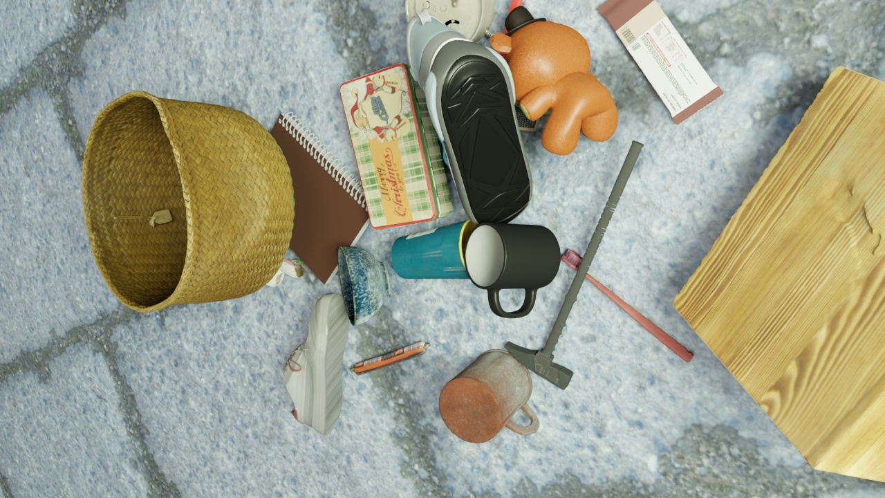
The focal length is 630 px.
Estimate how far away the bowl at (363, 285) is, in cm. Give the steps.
Edge pixels: (350, 246), (364, 322)
True span across the view ~ 11.0 cm
Span in the image = sqrt((364 - 350)**2 + (322 - 246)**2) = 77 px
Distance = focal length * true span / span in the image = 630 * 11.0 / 77 = 90.0 cm
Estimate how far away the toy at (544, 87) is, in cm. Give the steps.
Edge pixels: (511, 8), (575, 147)
True span across the view ~ 16.9 cm
Span in the image = sqrt((575 - 511)**2 + (147 - 8)**2) = 153 px
Distance = focal length * true span / span in the image = 630 * 16.9 / 153 = 69.6 cm
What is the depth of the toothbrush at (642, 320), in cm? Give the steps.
Edge pixels: (563, 252), (692, 358)
True span across the view ~ 19.8 cm
Span in the image = sqrt((692 - 563)**2 + (358 - 252)**2) = 167 px
Distance = focal length * true span / span in the image = 630 * 19.8 / 167 = 74.7 cm
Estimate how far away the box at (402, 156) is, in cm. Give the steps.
Edge pixels: (378, 70), (414, 224)
True span across the view ~ 20.9 cm
Span in the image = sqrt((414 - 378)**2 + (224 - 70)**2) = 158 px
Distance = focal length * true span / span in the image = 630 * 20.9 / 158 = 83.3 cm
